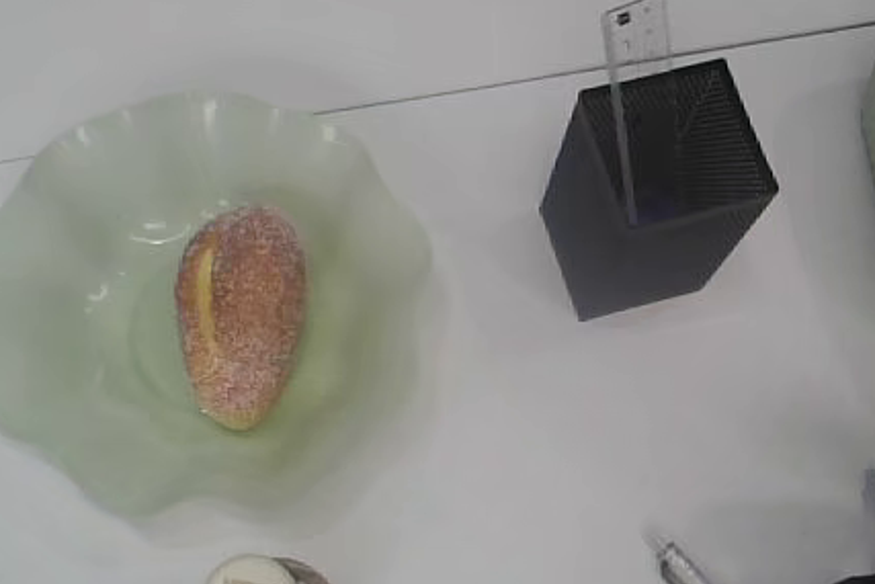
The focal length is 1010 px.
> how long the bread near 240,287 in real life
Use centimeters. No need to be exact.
Approximately 11 cm.
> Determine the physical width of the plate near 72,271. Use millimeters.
Around 208 mm, I'd say.
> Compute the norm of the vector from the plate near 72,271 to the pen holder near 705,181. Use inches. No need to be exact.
Best guess: 13 in.
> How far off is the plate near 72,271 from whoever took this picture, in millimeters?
It's about 519 mm away.
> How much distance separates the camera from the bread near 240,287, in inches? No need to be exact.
That's 19 in.
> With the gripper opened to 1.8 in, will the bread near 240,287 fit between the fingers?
no
